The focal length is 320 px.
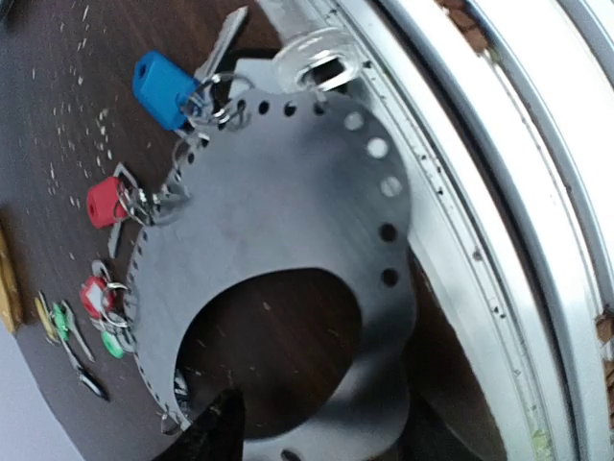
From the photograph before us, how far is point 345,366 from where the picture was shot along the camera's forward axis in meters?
0.106

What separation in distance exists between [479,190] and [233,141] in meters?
0.074

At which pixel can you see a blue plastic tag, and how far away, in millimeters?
[164, 88], 105 millimeters

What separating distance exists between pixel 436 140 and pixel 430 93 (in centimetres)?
1.3

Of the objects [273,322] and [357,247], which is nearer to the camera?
[357,247]

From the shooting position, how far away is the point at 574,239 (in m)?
0.068

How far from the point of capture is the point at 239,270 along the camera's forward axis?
0.104m

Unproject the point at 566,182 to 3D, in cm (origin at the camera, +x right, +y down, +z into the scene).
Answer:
(6.5, -1.5, 6.6)

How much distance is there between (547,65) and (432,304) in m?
0.075

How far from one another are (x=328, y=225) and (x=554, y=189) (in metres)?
0.063

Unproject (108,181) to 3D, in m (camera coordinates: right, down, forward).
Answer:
(-0.101, -0.029, 0.134)

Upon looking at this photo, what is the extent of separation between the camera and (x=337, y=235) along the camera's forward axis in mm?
88

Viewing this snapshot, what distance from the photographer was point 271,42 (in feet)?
0.296

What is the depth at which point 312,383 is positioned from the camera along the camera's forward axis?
0.373ft

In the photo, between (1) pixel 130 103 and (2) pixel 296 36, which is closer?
(2) pixel 296 36

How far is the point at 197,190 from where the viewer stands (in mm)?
107

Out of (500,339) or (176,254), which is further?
(176,254)

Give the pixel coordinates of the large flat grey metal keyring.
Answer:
[289,192]

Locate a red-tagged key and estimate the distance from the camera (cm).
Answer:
(104, 202), 13.7 cm

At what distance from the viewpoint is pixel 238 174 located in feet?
0.320
